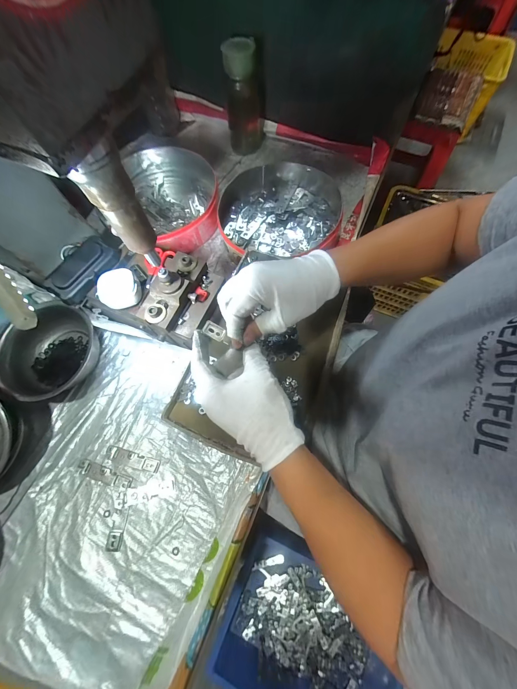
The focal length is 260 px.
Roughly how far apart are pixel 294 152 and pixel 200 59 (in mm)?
260

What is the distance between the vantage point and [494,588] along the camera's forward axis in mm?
154

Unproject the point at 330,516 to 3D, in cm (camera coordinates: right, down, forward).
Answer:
(6.4, 15.4, 23.0)

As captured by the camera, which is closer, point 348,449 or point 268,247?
point 348,449

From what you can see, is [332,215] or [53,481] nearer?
[53,481]

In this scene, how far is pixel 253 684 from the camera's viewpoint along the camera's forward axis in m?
0.700

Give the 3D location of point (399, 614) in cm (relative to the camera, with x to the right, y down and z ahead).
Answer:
(11.8, 22.6, 21.5)

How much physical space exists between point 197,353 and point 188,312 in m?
0.118

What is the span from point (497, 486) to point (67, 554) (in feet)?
1.688

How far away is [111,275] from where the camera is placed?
0.366 m

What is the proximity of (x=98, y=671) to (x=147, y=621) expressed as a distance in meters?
0.072

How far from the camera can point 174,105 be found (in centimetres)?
63.5

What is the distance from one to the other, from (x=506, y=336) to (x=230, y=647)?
111.5 cm

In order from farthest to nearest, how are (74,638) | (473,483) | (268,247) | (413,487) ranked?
(268,247) > (74,638) > (413,487) > (473,483)

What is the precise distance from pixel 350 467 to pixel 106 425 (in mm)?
381

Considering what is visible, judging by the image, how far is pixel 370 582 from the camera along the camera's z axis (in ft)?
0.718

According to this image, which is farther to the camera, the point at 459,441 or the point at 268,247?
the point at 268,247

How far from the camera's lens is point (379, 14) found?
45.9 centimetres

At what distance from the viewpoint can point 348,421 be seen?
356mm

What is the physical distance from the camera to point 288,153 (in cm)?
64.0

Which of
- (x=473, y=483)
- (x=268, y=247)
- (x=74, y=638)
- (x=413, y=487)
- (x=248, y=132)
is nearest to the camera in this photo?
(x=473, y=483)

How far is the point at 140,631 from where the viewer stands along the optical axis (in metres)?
0.334

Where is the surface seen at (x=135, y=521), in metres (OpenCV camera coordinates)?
(-0.181, 0.261, 0.379)
